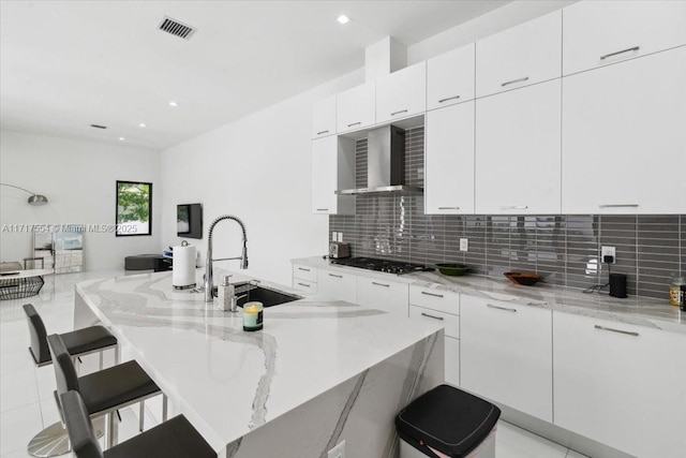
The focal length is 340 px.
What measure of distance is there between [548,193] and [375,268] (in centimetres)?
154

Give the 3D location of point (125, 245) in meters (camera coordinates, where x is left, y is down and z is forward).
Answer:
(5.60, 0.41, 8.68)

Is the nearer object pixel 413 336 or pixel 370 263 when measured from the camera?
pixel 413 336

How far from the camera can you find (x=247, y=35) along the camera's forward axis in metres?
3.28

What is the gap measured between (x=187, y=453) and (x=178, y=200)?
7.94 m

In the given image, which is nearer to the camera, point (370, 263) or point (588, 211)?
point (588, 211)

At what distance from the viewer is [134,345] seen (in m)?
1.37

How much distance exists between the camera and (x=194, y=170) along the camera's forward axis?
24.4 ft

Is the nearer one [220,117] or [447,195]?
[447,195]

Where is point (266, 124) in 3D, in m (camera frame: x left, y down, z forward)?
(1.22, -1.66, 5.37)

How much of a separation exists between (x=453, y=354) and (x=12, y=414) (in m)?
3.28

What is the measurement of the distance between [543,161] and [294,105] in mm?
3554

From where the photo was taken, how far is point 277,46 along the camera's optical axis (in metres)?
3.49

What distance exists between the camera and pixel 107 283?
2.50 m

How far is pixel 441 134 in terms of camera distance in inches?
111

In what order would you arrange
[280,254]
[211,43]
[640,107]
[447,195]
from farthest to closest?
[280,254], [211,43], [447,195], [640,107]

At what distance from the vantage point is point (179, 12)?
2.92 meters

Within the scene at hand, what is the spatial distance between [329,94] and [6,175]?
7.43m

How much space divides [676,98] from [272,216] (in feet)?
14.6

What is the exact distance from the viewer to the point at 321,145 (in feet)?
12.7

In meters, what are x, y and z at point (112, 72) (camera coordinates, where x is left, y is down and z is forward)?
(2.85, -1.93, 4.14)

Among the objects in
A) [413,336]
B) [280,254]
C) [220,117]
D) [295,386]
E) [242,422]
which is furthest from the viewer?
[220,117]

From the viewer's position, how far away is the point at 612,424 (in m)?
1.85
